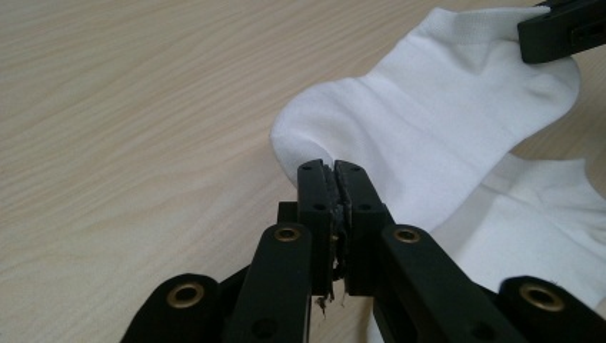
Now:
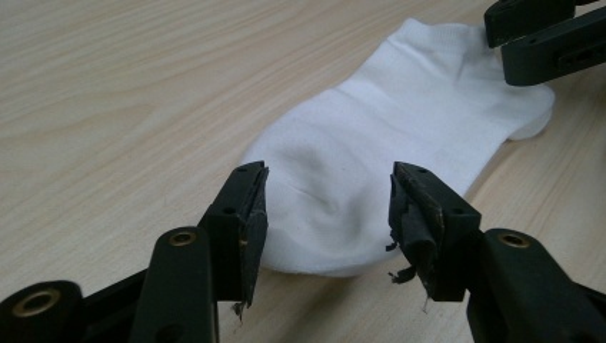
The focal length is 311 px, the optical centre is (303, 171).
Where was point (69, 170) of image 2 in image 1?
[156, 254]
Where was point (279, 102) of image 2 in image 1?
hidden
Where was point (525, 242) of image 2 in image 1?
on the gripper
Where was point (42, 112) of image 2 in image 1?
[128, 193]
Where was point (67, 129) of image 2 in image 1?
[151, 211]
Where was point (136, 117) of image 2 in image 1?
[207, 199]
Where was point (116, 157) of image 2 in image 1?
[194, 241]
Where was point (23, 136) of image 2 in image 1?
[116, 218]
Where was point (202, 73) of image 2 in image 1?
[261, 151]
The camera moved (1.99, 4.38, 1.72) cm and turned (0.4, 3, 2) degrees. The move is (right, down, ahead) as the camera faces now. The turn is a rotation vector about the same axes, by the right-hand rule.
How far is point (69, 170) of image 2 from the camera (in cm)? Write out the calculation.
In image 1: (156, 254)
Lens distortion: small
Without the rotation = (156, 254) rotated by (-0.4, -3, -2) degrees = (138, 264)
Disparity in y = 264 − 170 = 94 px
Pixels from centre = 264 − 171 = 93 px
Depth = (focal length × move down − pixels from centre × move ahead) ÷ disparity = (311 × 4.38 − 93 × 1.72) ÷ 94 = (1362.18 − 159.96) ÷ 94 = 1202.22 ÷ 94 = 12.8 cm
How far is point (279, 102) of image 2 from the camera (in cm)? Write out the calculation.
In image 1: hidden, so can't triangulate
Estimated depth ≈ 16.2 cm
